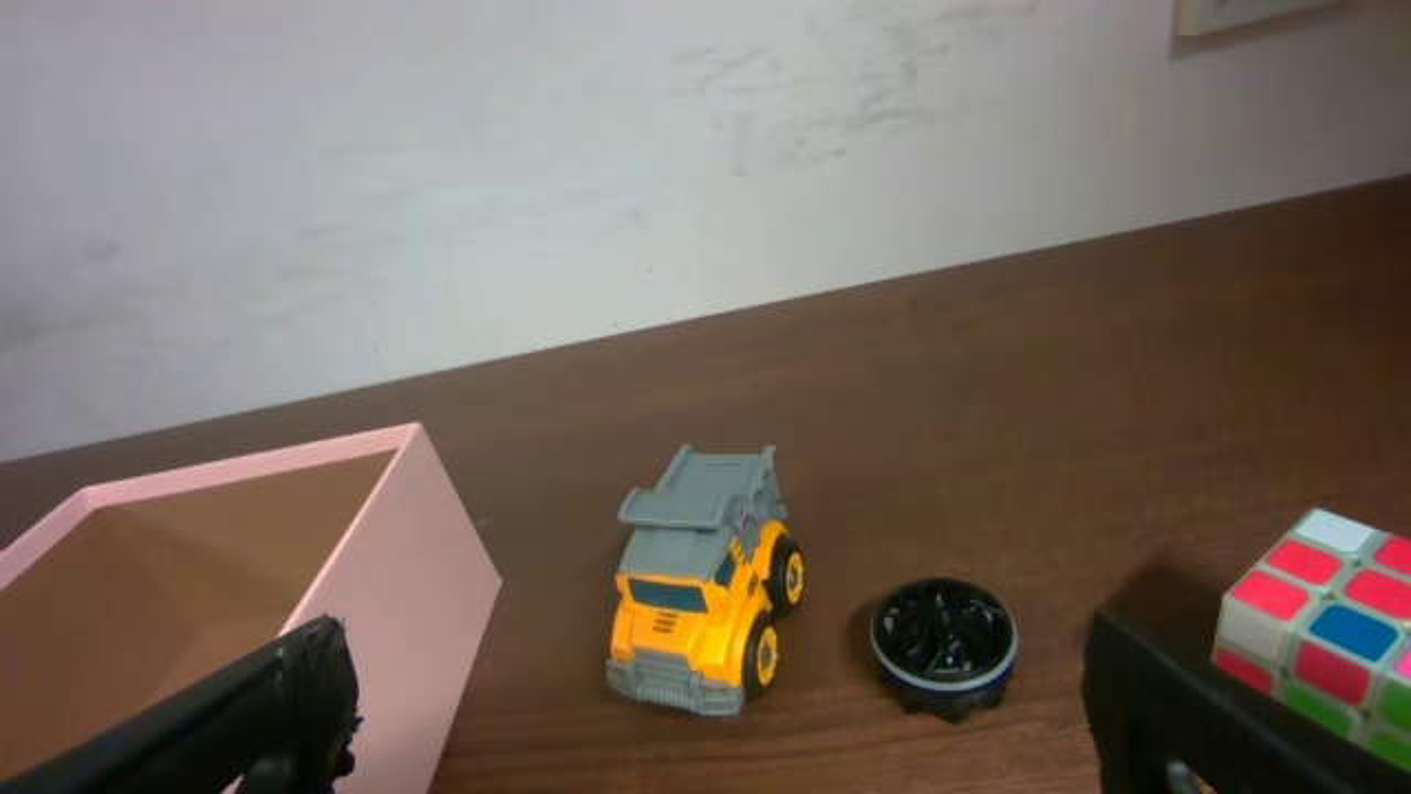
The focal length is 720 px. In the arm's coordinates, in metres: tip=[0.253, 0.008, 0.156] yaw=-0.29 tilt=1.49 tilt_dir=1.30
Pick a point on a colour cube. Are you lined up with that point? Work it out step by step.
Colour cube: at (1315, 609)
Spot straight below the gripper: below the image
Offset right in the image ≈ 0.154 m
Offset up in the image ≈ 0.081 m
Image right, in the arm's axes = (cos(yaw), sin(yaw)) = (cos(-0.29), sin(-0.29)) = (0.958, -0.286)
Image up, in the arm's axes = (-sin(yaw), cos(yaw)) = (0.286, 0.958)
Move = offset right × image right + offset up × image up = 0.154 × (0.958, -0.286) + 0.081 × (0.286, 0.958) = (0.171, 0.034) m
Goal = tip + move = (0.253, 0.008) + (0.171, 0.034) = (0.424, 0.042) m
Length of the move = √(0.171² + 0.034²) = 0.174 m
Lined up (within 0.02 m)? 0.174 ≥ 0.02, so no
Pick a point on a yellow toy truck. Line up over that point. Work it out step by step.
Yellow toy truck: at (713, 559)
Spot straight below the gripper: below the image
Offset right in the image ≈ -0.020 m
Offset up in the image ≈ 0.136 m
Image right, in the arm's axes = (cos(yaw), sin(yaw)) = (cos(-0.29), sin(-0.29)) = (0.958, -0.286)
Image up, in the arm's axes = (-sin(yaw), cos(yaw)) = (0.286, 0.958)
Move = offset right × image right + offset up × image up = -0.020 × (0.958, -0.286) + 0.136 × (0.286, 0.958) = (0.020, 0.136) m
Goal = tip + move = (0.253, 0.008) + (0.020, 0.136) = (0.273, 0.144) m
Length of the move = √(0.020² + 0.136²) = 0.137 m
Already lined up (within 0.02 m)? 0.137 ≥ 0.02, so no
